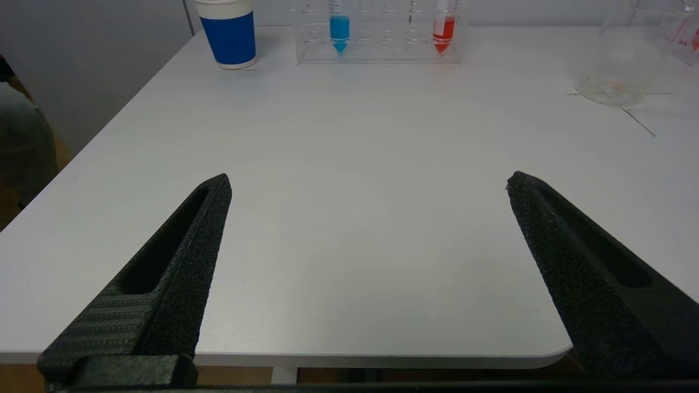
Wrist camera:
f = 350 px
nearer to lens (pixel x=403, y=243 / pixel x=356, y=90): Pixel x=403, y=243
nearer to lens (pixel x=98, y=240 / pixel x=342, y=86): Pixel x=98, y=240
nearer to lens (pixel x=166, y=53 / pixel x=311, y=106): Pixel x=311, y=106
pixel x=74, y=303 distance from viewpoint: 237 millimetres
